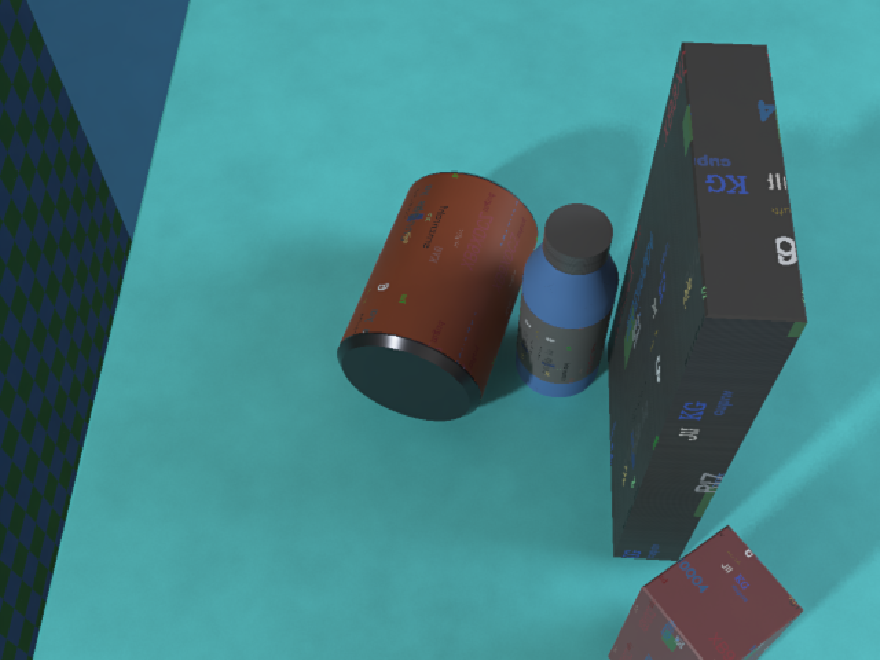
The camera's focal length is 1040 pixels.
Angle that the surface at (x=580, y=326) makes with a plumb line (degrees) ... 0 degrees
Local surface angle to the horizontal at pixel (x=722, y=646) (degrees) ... 0 degrees
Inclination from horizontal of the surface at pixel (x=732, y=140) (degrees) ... 0 degrees
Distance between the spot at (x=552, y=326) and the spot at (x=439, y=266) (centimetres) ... 6.1 cm
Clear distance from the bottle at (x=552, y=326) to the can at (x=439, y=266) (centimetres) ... 0.4 cm
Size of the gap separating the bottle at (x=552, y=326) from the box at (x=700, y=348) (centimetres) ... 0.5 cm
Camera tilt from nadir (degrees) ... 32 degrees
